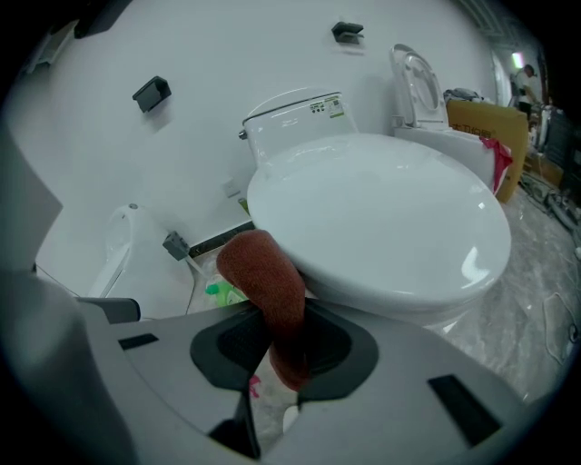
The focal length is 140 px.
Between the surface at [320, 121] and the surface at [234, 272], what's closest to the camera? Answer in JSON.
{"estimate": "surface at [234, 272]"}

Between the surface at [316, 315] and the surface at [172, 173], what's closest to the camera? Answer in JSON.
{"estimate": "surface at [316, 315]"}

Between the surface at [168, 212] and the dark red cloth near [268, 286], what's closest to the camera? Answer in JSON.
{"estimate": "dark red cloth near [268, 286]"}

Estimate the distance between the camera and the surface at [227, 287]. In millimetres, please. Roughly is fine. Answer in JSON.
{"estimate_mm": 421}

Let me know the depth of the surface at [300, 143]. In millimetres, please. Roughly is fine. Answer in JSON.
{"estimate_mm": 418}

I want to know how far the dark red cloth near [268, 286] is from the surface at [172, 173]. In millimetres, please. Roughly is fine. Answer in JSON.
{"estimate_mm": 962}

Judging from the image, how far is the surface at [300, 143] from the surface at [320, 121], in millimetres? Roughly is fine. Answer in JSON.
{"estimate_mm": 108}

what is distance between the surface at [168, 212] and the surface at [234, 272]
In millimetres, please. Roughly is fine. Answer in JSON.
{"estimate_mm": 1058}

